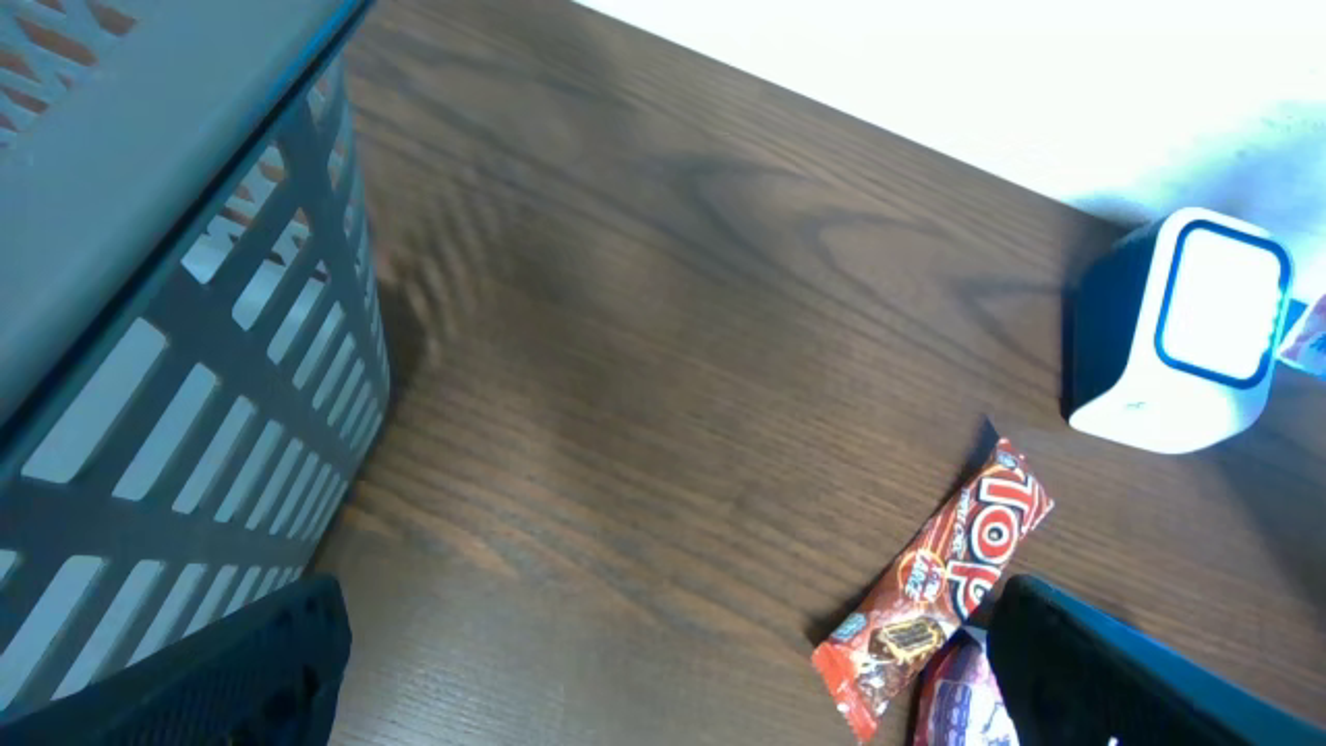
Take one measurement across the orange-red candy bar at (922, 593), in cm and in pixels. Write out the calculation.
True size ≈ 16.4 cm
Edges: (836, 701), (1026, 466)
Size in pixels = sqrt((1026 - 836)^2 + (701 - 466)^2) = 302 px
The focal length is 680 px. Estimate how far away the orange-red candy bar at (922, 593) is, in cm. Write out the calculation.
Distance from the camera = focal length * true size / size in pixels = 680 * 16.4 / 302 = 36.9 cm
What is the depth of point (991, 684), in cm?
30.8
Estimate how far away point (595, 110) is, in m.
0.413
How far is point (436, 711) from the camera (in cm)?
29.9
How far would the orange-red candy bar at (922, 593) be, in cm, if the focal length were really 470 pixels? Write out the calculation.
Distance from the camera = focal length * true size / size in pixels = 470 * 16.4 / 302 = 25.5 cm
